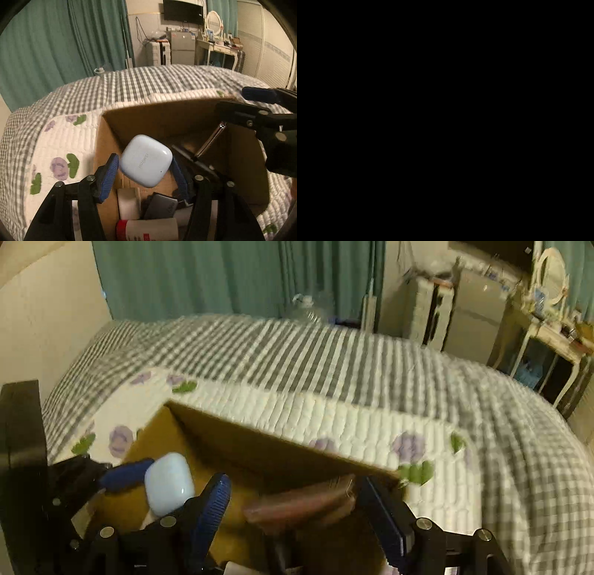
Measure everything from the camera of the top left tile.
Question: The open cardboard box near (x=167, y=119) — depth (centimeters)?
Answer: 17

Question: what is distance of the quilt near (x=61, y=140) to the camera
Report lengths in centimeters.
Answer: 20

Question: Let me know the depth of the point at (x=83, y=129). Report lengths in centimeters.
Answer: 24

